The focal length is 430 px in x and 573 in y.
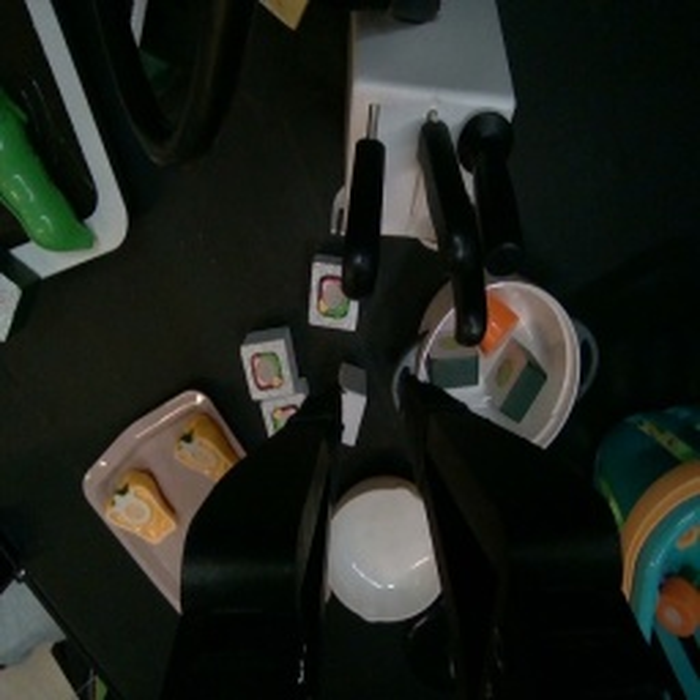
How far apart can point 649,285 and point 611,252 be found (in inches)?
1.62

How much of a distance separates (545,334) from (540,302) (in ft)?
0.13

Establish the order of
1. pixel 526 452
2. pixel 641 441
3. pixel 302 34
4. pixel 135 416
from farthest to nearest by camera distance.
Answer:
pixel 135 416
pixel 641 441
pixel 302 34
pixel 526 452

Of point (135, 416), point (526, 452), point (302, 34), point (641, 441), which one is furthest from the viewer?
point (135, 416)

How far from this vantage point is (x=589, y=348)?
1.026ft

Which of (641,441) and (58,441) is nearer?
(641,441)

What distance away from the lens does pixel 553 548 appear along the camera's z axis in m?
0.07

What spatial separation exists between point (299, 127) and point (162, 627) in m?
0.41

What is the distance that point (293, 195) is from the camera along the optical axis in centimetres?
31.9

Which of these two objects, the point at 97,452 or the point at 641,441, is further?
the point at 97,452

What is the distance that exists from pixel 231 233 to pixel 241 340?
66 millimetres

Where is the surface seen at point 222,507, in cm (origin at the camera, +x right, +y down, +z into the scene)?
(-2.4, 2.3, 8.1)

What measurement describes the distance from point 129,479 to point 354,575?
0.718ft

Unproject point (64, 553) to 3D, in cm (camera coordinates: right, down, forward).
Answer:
(-28.6, 15.4, 42.3)

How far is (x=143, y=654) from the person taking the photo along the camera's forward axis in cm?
46.7

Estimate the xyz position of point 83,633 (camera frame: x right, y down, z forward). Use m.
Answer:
(-0.288, 0.230, 0.456)

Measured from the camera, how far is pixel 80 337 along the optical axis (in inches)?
13.89

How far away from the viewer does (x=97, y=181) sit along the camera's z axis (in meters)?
0.29

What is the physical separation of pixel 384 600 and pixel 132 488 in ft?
0.80

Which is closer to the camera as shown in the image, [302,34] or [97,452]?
[302,34]

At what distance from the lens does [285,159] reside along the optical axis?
312mm

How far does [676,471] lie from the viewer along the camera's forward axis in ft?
0.84

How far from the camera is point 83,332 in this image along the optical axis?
351mm
